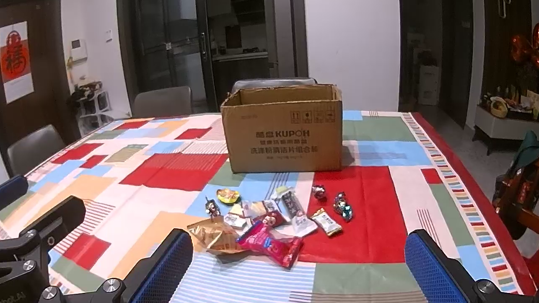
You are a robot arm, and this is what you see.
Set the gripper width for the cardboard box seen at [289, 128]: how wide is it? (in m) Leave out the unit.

0.228

